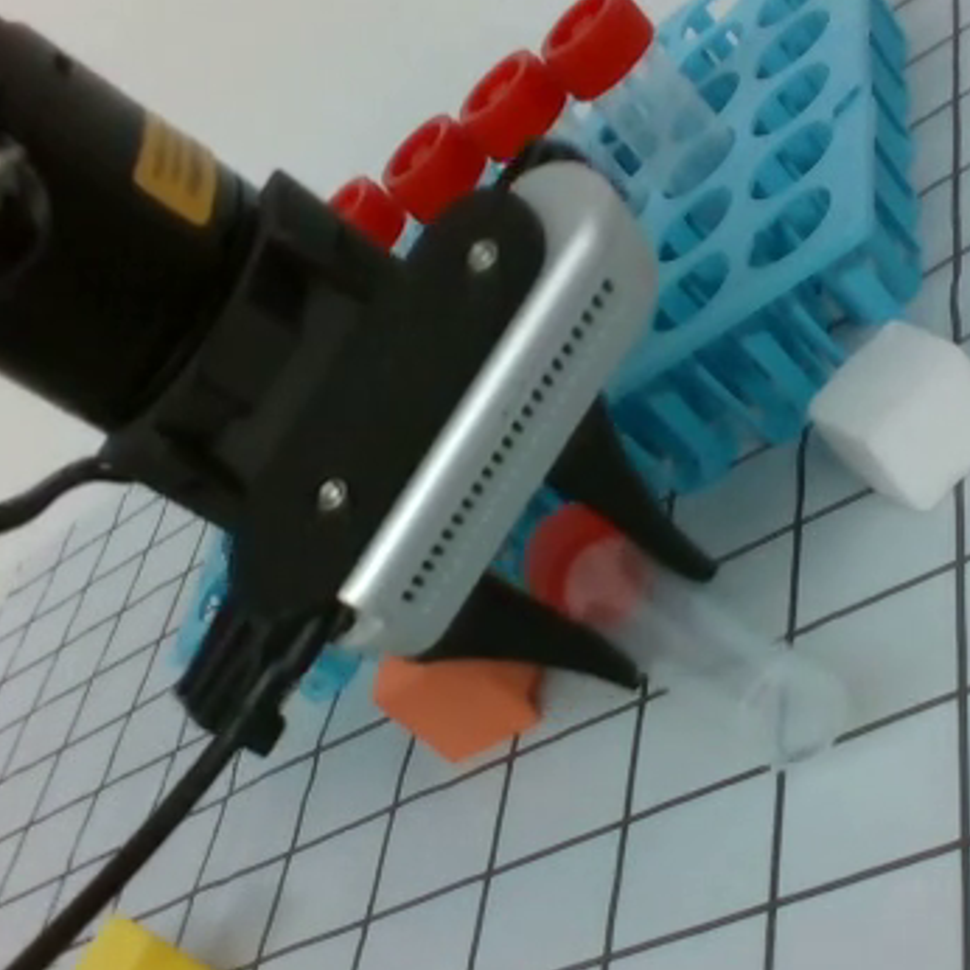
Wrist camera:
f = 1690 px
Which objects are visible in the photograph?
Gripper, blue rack, red-capped tubes, coloured blocks

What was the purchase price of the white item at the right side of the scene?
The price of the white item cannot be determined from the photograph.

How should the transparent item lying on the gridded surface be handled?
It should be gripped gently and steadily so that it is neither crushed nor dropped.

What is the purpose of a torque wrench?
A torque wrench is used to tighten fasteners to a specified torque.

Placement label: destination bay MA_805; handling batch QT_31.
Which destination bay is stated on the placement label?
The stated destination bay is MA_805.

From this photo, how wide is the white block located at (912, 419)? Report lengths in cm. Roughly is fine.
4

